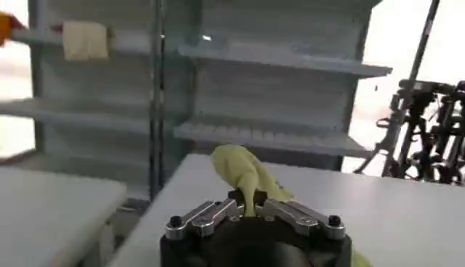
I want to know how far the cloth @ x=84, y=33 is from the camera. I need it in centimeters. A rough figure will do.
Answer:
100
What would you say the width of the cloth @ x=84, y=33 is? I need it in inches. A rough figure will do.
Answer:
7
